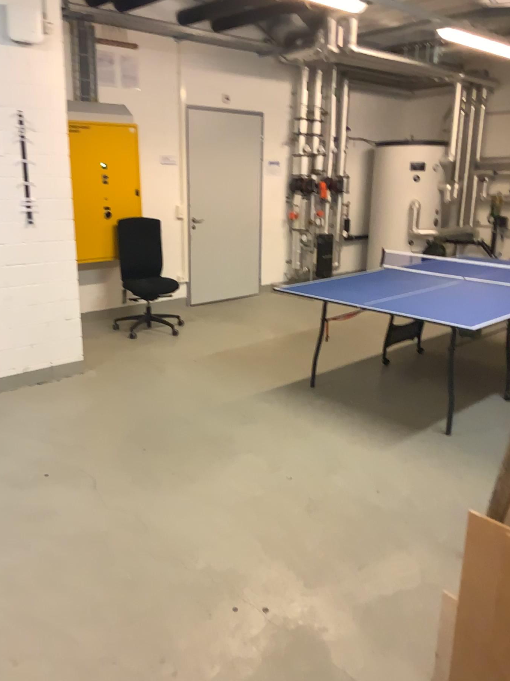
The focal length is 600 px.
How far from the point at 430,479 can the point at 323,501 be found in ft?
2.07

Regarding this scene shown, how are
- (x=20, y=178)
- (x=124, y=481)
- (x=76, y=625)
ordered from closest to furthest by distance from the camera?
(x=76, y=625) → (x=124, y=481) → (x=20, y=178)

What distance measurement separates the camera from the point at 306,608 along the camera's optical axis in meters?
2.21

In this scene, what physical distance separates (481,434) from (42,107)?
141 inches

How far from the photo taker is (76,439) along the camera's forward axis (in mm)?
3526

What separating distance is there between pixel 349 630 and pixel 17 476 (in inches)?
73.8

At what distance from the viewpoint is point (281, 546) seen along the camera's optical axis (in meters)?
2.57

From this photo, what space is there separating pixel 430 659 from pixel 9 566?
1628mm

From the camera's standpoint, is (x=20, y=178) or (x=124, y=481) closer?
(x=124, y=481)

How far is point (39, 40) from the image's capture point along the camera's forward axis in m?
3.91

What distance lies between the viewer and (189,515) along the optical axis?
2.78 meters

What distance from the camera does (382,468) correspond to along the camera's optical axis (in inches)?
129

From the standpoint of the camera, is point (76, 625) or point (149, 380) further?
point (149, 380)

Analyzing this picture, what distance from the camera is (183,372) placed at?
473cm

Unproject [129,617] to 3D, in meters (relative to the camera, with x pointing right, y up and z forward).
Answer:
(-0.45, -0.99, 2.15)

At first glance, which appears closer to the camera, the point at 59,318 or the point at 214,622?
the point at 214,622

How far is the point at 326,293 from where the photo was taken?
4077 mm

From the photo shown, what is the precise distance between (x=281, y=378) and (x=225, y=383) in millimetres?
456

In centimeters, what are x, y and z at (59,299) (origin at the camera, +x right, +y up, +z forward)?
(-146, 31, 444)

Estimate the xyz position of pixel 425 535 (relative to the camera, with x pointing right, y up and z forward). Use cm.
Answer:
(75, -86, 266)

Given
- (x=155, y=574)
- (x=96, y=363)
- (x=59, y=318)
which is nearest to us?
(x=155, y=574)

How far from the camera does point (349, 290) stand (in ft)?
13.6

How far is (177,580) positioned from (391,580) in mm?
841
